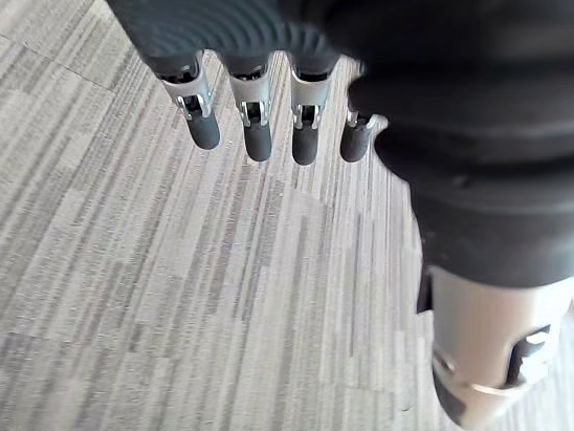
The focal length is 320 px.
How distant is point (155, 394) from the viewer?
0.565 meters

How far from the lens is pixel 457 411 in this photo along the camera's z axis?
71 millimetres

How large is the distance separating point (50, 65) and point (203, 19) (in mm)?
728

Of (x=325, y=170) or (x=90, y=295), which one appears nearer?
(x=90, y=295)

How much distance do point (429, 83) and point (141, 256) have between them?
64.9 cm

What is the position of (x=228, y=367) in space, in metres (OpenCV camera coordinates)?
(-0.118, 0.310, 0.653)

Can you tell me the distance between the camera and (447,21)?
41 mm

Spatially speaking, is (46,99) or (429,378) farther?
(429,378)

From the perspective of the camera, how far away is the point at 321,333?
811 millimetres

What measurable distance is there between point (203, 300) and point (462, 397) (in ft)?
2.108

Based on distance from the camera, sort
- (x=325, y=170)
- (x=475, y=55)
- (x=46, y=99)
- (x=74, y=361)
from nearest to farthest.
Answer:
1. (x=475, y=55)
2. (x=74, y=361)
3. (x=46, y=99)
4. (x=325, y=170)

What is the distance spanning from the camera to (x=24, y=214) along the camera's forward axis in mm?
527

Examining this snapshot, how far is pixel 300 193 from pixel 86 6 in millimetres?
639

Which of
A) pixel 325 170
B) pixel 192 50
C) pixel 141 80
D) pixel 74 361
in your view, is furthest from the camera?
pixel 325 170

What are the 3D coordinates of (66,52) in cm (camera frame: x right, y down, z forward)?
(-43.2, -31.9, 63.5)

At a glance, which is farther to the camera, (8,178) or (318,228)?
(318,228)

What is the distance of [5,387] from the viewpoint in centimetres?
45.8

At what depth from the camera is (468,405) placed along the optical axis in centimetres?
6.7

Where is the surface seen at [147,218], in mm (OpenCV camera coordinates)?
(-277, 6, 639)

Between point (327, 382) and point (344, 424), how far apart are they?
0.357 ft

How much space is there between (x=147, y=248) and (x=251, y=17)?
0.623 meters

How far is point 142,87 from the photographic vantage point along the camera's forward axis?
27.99 inches

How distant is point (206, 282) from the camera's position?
26.56 inches
